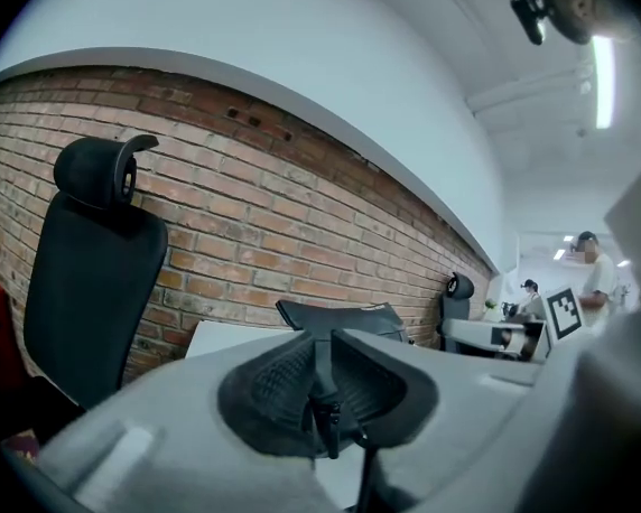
Tell me how far into the scene point (x=247, y=227) sits, measured from the camera. [cm]
Answer:
46.6 centimetres
Compare point (x=205, y=168) with point (x=383, y=186): which one is closer to the camera?
Answer:
point (x=205, y=168)
Judging from the image, how far is point (x=247, y=227) from point (x=205, y=168) (cm)?
Answer:
21.2 centimetres
How far away does point (x=396, y=277) sit from the point where this was shot (cm)?
Answer:
76.7 centimetres
Can you estimate how far point (x=396, y=277) is from point (x=310, y=226) (cm)?
Answer:
49.1 centimetres
